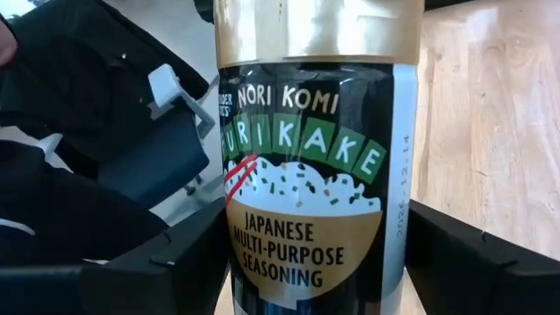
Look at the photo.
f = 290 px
In terms of depth, which comes first from the camera: the furikake jar at pixel [313, 166] or the point at [494, 138]? Answer in JSON.
Answer:
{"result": "furikake jar at pixel [313, 166]"}
Find which of the point at [448, 45] and the point at [313, 108] lies farther from the camera. Answer in JSON.
Answer:
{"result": "point at [448, 45]"}
Which object lies further away from the lens, the point at [182, 66] or the point at [163, 30]? Answer in JSON.
Answer:
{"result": "point at [163, 30]"}
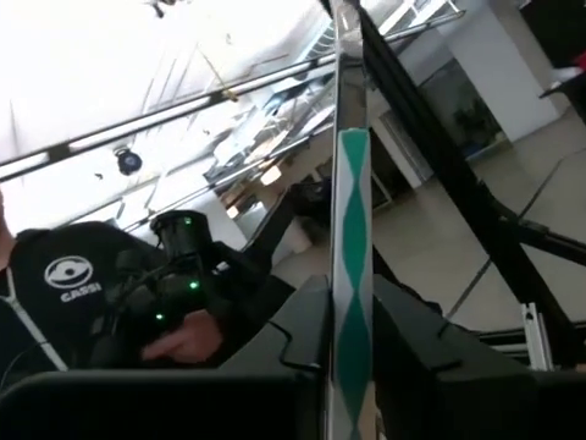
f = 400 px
In terms of depth, which comes first from the camera: the thin utensil handle at pixel [352, 183] or the point at [18, 29]? Answer in JSON.
Answer:
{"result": "thin utensil handle at pixel [352, 183]"}
Find which of the point at [211, 102] and the point at [556, 186] lies farther from the camera. Answer in JSON.
Answer:
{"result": "point at [211, 102]"}
Which object lies further away from the lens, the point at [267, 177] or the point at [325, 284]? Answer in JSON.
Answer:
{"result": "point at [267, 177]"}
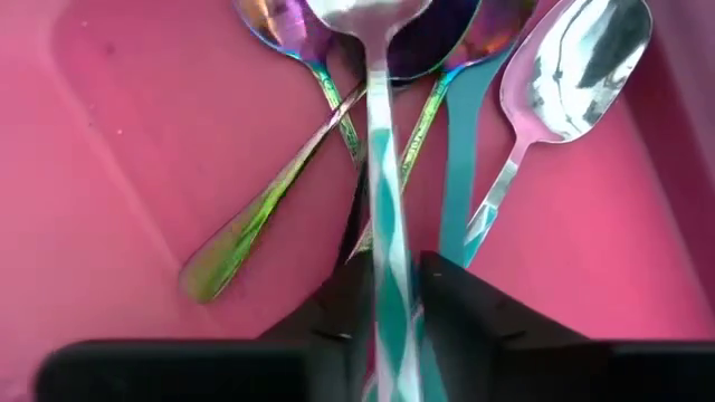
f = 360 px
In terms of depth, which comes first from the camera: the point at [607, 270] or the teal-and-silver spoon at pixel [384, 201]? Answer in JSON.
Answer:
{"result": "teal-and-silver spoon at pixel [384, 201]"}
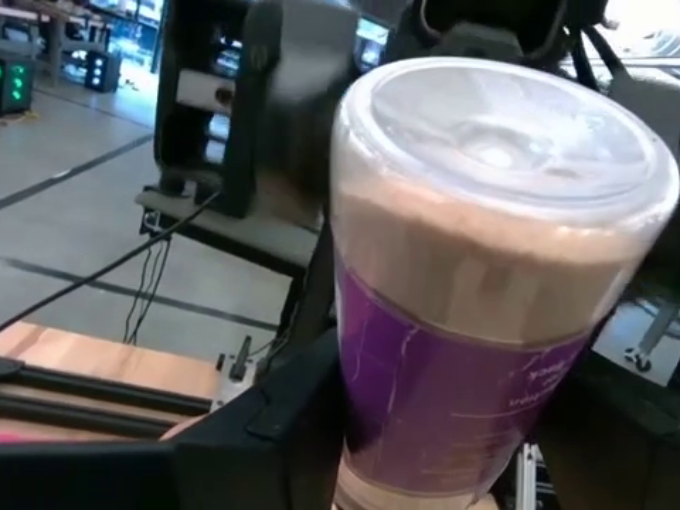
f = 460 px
In terms of depth, which comes first from the camera: the tub at pixel [489, 269] or the point at [530, 463]? Answer in JSON.
Answer:
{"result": "tub at pixel [489, 269]"}
